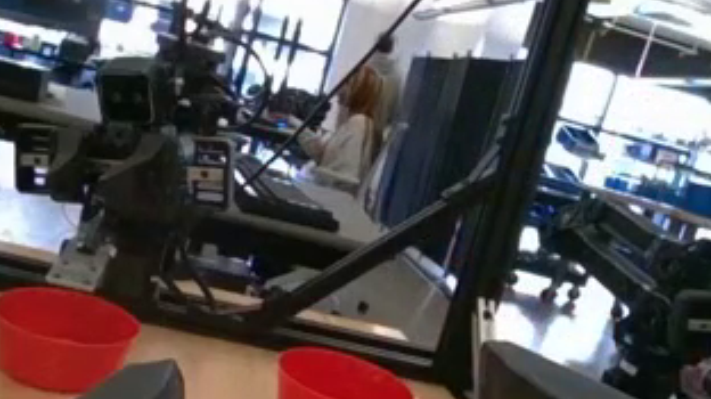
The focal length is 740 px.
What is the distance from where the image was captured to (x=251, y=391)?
2.135ft

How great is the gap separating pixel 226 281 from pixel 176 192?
0.907ft

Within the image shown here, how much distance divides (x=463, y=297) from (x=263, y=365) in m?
0.239

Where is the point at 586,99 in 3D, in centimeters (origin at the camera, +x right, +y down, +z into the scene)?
(149.1, -64.8, 512.2)

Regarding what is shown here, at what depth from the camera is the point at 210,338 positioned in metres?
0.751

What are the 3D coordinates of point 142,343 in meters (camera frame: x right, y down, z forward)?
(-0.205, 0.138, 0.682)

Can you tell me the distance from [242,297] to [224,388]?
180 mm

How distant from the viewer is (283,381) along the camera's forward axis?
1.979 ft

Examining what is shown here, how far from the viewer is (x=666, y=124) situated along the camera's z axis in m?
5.181

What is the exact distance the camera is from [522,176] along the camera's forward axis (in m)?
0.792

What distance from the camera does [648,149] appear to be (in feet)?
16.406

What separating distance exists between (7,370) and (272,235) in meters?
0.403

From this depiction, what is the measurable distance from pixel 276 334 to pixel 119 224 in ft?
0.668

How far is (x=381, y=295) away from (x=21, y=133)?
47.1 centimetres

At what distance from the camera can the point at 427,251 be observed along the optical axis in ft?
2.877

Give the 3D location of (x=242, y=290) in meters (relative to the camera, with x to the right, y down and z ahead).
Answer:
(-0.130, 0.105, 0.832)

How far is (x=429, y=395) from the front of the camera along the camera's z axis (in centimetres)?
77.7

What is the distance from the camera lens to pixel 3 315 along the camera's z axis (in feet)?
1.802
